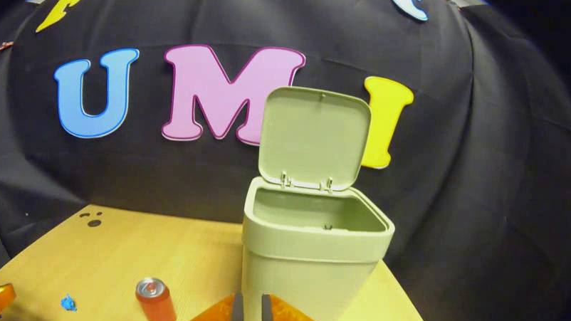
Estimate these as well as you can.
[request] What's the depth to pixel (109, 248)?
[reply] Maybe 45.4 cm.
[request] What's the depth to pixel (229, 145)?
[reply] Maybe 60.3 cm.
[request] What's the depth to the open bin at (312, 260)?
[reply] Maybe 24.3 cm.
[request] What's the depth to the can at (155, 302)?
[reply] Maybe 24.5 cm.
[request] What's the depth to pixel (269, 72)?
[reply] Maybe 54.4 cm.
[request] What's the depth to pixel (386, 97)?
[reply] Maybe 58.9 cm.
